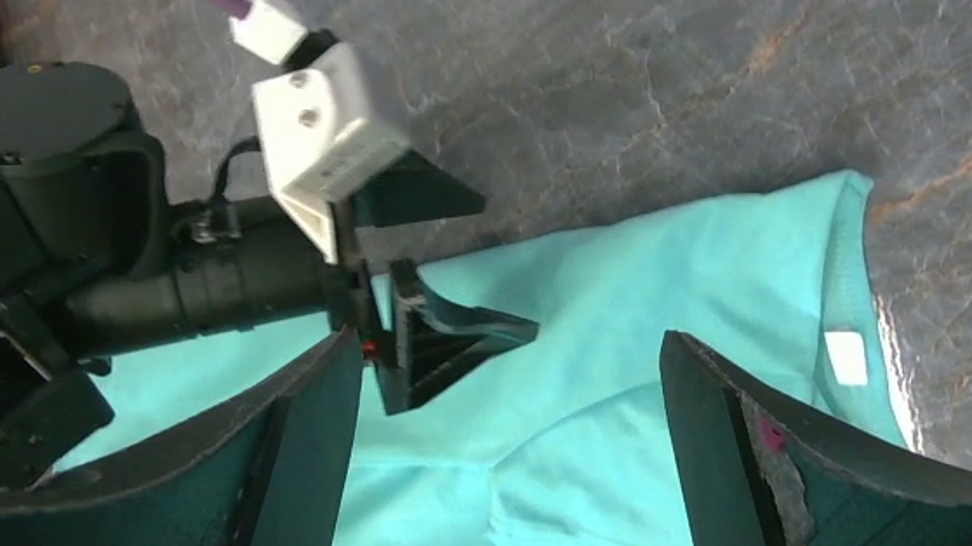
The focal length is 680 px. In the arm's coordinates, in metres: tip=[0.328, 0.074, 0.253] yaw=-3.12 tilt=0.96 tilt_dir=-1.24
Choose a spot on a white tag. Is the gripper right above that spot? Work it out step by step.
White tag: pixel (844, 343)
Where the gripper would land: (681, 301)
Gap right in the picture ≈ 0.078 m
Gap up in the picture ≈ -0.020 m
Picture right, in the arm's axes = (cos(yaw), sin(yaw)) = (cos(-3.12), sin(-3.12)) = (-1.000, -0.022)
Picture up, in the arm's axes = (-sin(yaw), cos(yaw)) = (0.022, -1.000)
Move = gap right × picture right + gap up × picture up = 0.078 × (-1.000, -0.022) + (-0.020) × (0.022, -1.000) = (-0.078, 0.018) m
Target = tip + move = (0.328, 0.074) + (-0.078, 0.018) = (0.250, 0.092) m
Distance to move = √((-0.078)² + 0.018²) = 0.080 m
Lined up (within 0.02 m)? 0.080 ≥ 0.02, so no
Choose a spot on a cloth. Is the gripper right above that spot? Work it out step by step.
Cloth: pixel (527, 487)
Where the gripper would land: (681, 301)
Gap right in the picture ≈ -0.083 m
Gap up in the picture ≈ -0.104 m
Picture right, in the arm's axes = (cos(yaw), sin(yaw)) = (cos(-3.12), sin(-3.12)) = (-1.000, -0.022)
Picture up, in the arm's axes = (-sin(yaw), cos(yaw)) = (0.022, -1.000)
Move = gap right × picture right + gap up × picture up = -0.083 × (-1.000, -0.022) + (-0.104) × (0.022, -1.000) = (0.081, 0.106) m
Target = tip + move = (0.328, 0.074) + (0.081, 0.106) = (0.409, 0.180) m
Distance to move = √(0.081² + 0.106²) = 0.133 m
Lined up (within 0.02 m)? 0.133 ≥ 0.02, so no
